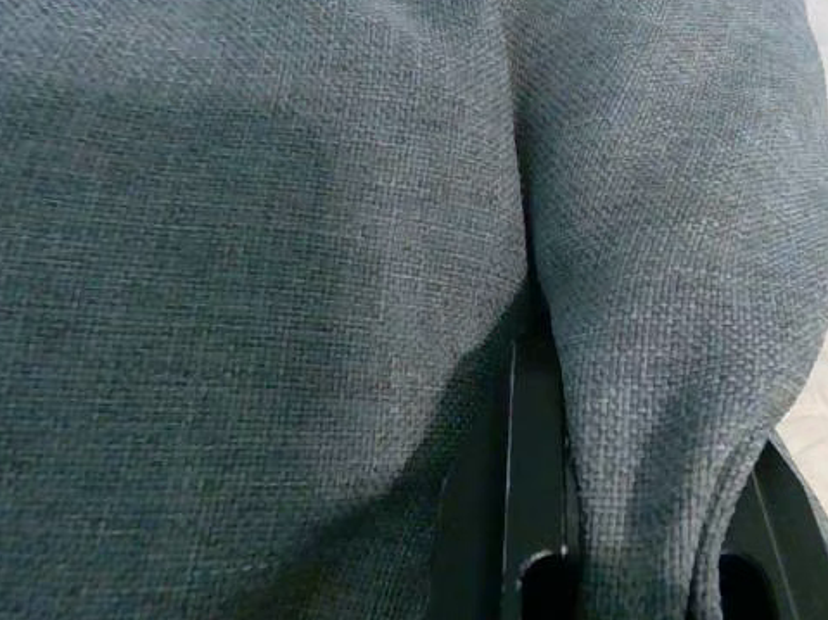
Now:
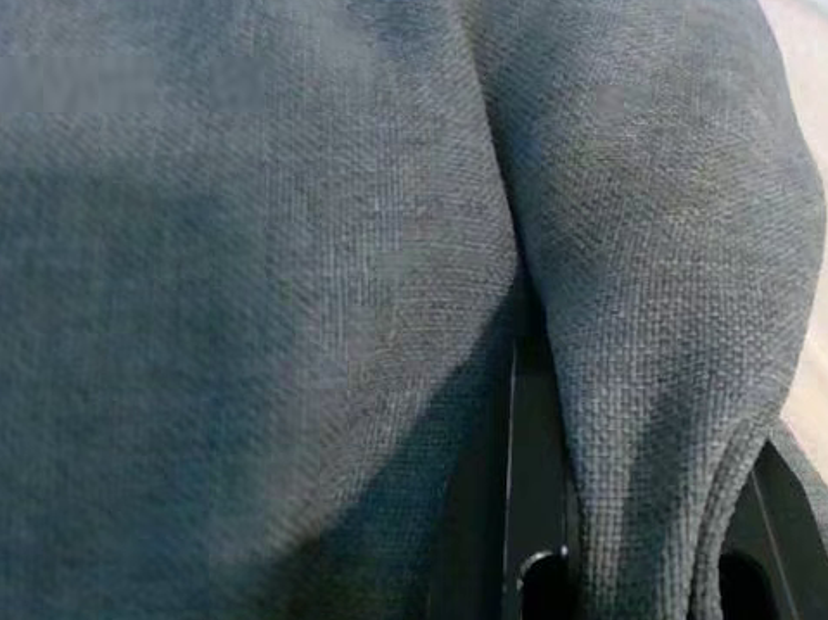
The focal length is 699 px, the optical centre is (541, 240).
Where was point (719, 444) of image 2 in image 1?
moved
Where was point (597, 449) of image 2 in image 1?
moved
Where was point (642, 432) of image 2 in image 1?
moved
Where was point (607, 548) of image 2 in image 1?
moved
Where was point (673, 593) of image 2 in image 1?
moved
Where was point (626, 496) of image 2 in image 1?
moved
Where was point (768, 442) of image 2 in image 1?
on the gripper
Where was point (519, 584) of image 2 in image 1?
on the gripper
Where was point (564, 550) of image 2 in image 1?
on the gripper
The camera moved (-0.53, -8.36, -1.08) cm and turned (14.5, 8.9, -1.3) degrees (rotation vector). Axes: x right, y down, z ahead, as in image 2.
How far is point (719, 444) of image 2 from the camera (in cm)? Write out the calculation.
In image 1: it moved, so can't triangulate
Estimated depth ≈ 7.1 cm
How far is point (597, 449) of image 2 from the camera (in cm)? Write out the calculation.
In image 1: it moved, so can't triangulate
Estimated depth ≈ 7.4 cm
